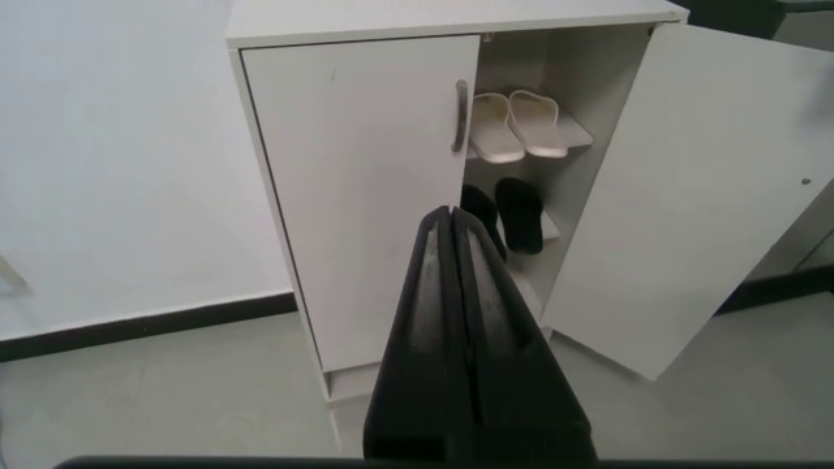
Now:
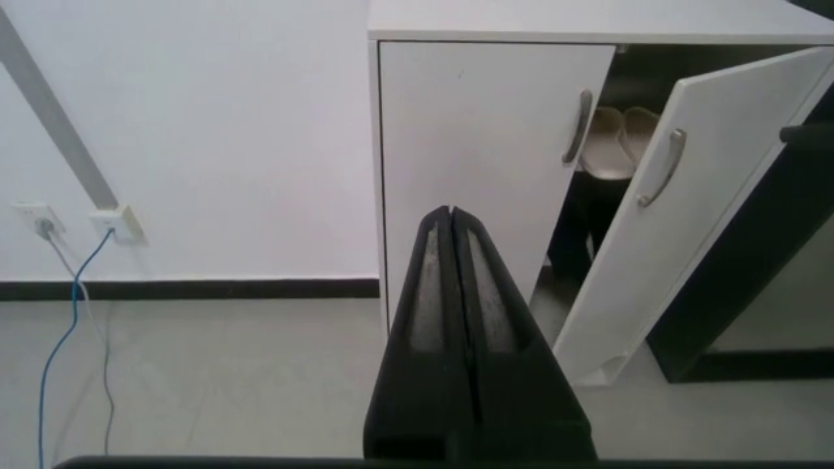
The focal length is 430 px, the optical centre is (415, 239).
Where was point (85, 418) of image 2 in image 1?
out of view
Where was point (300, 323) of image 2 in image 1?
[226, 350]
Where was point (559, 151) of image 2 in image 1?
[447, 142]
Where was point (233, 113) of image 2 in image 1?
[110, 139]
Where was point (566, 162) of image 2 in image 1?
[455, 151]
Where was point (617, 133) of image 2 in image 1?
[505, 117]
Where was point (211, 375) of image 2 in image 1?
[132, 424]
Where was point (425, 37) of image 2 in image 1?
[286, 41]
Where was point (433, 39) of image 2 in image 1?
[295, 43]
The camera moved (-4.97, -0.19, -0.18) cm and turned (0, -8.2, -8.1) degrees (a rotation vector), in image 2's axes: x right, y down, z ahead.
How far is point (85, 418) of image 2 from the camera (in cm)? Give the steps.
Match in image 1: out of view, so can't triangulate
Estimated depth: about 101.1 cm
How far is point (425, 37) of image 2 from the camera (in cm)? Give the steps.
Match in image 1: (286, 41)
Lens distortion: small
With the camera's turn undone = (286, 41) rotated by (0, 8.2, 8.1) degrees = (379, 35)
Shift in x = 379 - 425 = -46 px
Pixels from centre = 379 - 415 = -36 px
Depth = (focal length * move right - pixels from centre * move ahead) / shift = (430 * (-4.97) - (-36) * (-0.18)) / (-46) = (-2137.1 - 6.48) / (-46) = -2143.58 / (-46) = 46.6 cm
